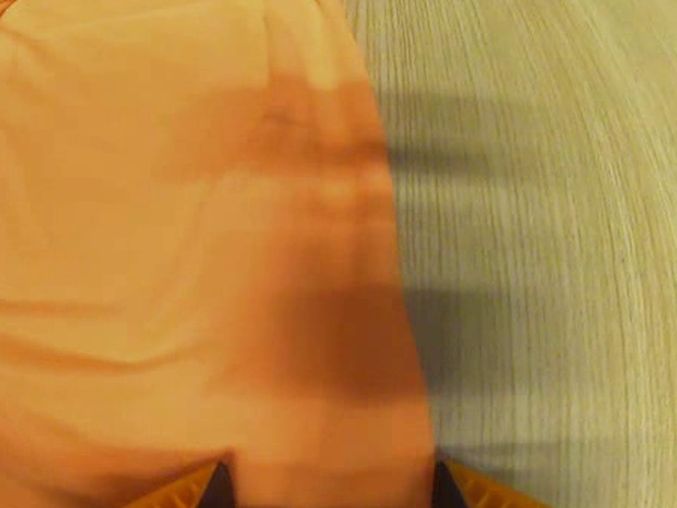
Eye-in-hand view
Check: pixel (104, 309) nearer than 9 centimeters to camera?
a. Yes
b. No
b

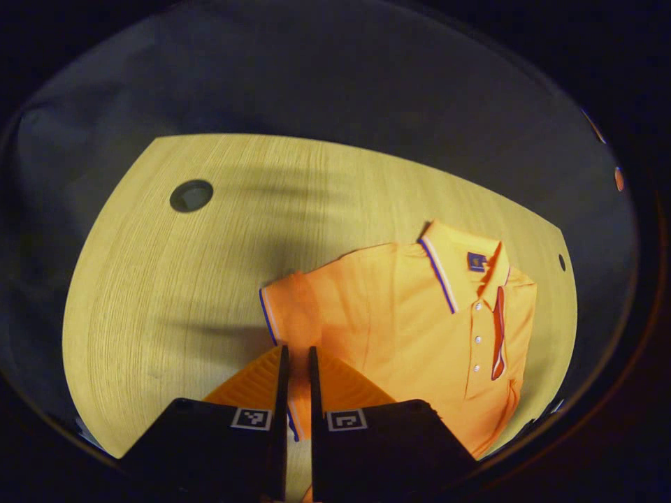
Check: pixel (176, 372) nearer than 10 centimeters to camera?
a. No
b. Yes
a

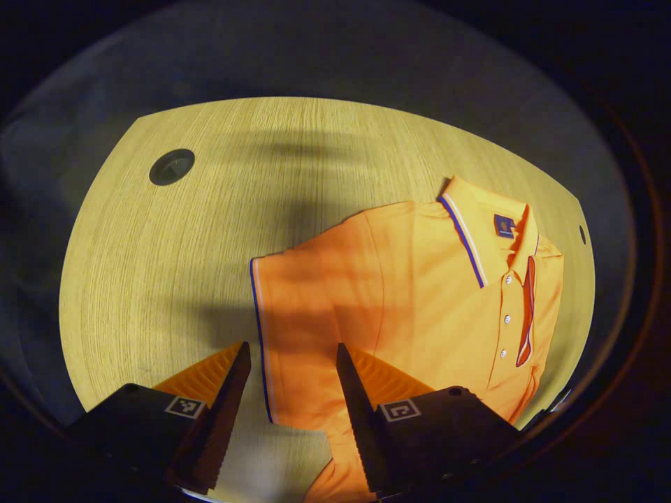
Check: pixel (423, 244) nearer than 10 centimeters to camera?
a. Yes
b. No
b

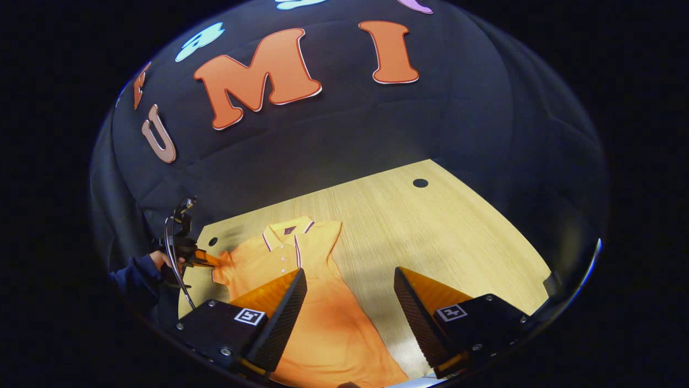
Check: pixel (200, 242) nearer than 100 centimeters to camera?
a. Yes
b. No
a

